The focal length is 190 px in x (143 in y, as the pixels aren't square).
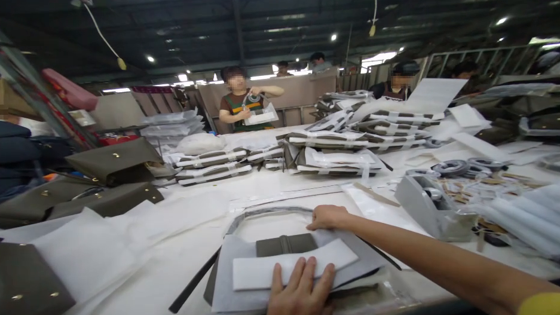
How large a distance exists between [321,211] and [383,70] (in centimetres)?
346.8

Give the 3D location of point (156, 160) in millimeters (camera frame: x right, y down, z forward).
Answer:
(-537, 18, 796)

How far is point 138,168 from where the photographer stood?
0.836 m

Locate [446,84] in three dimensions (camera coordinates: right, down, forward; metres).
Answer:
(0.807, -0.463, 0.999)

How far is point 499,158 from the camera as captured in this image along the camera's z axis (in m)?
0.741

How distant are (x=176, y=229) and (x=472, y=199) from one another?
818mm

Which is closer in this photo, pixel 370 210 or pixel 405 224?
pixel 405 224

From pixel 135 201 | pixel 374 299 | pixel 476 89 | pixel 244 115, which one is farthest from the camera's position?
pixel 476 89

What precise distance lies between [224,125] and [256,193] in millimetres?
2141

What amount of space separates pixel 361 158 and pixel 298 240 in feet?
1.630

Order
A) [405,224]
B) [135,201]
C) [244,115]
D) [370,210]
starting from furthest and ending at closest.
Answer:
[244,115] > [135,201] > [370,210] > [405,224]

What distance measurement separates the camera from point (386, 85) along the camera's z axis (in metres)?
1.957

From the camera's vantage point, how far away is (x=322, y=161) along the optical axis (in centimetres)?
68.8

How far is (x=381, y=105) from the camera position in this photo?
1.183 m

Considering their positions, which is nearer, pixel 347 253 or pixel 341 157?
pixel 347 253

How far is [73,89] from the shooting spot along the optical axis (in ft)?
3.557

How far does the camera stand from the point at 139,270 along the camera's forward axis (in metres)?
0.328

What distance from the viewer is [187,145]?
112.5 centimetres

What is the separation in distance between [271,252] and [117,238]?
14.78 inches

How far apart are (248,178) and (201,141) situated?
0.565 metres

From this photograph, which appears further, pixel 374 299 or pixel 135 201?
pixel 135 201

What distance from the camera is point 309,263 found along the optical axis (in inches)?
12.14

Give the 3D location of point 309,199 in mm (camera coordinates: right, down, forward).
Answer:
(97, 186, 600)
